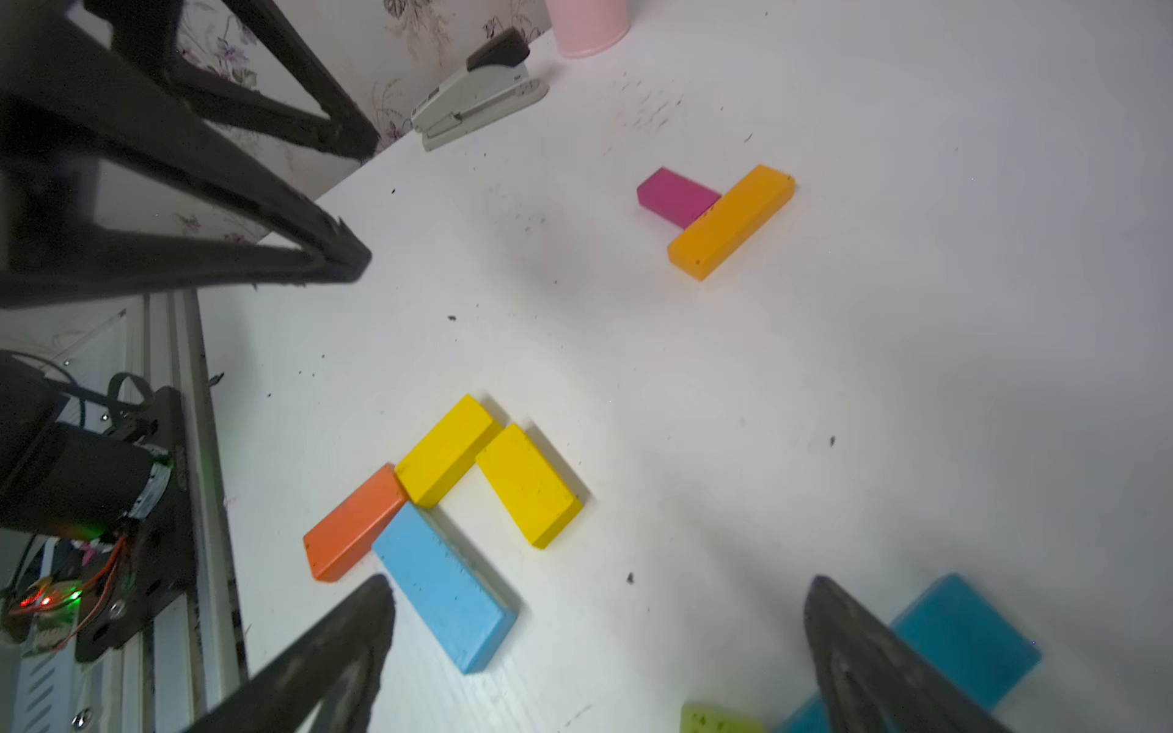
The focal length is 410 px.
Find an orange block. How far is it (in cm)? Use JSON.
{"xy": [339, 540], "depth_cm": 23.2}
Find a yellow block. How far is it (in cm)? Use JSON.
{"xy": [715, 235], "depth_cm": 26.8}
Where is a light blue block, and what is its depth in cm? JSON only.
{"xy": [466, 614], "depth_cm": 19.3}
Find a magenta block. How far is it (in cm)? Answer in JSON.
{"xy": [669, 194], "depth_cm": 30.1}
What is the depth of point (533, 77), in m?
0.488
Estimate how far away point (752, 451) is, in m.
0.207
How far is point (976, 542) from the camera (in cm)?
16.5
